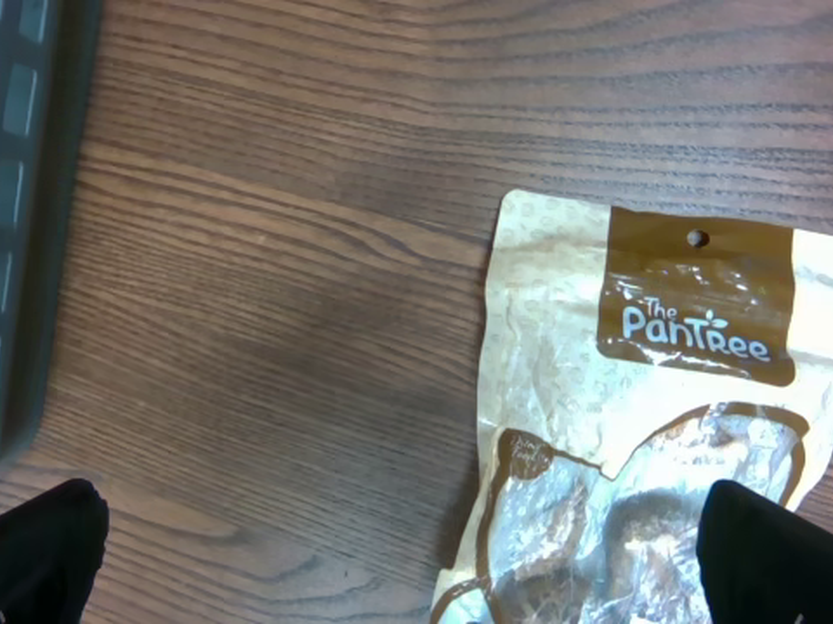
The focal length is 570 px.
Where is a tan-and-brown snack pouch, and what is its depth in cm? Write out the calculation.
Position in the image: (693, 331)
Edges: (480, 402), (828, 460)
Apparent size = sqrt((828 - 480)**2 + (460 - 402)**2) = 353 px
True size ~ 13.6 cm
Depth = focal length * true size / apparent size = 570 * 13.6 / 353 = 22.0 cm
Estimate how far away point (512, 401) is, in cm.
23.2
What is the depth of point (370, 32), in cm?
24.4
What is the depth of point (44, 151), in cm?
24.1
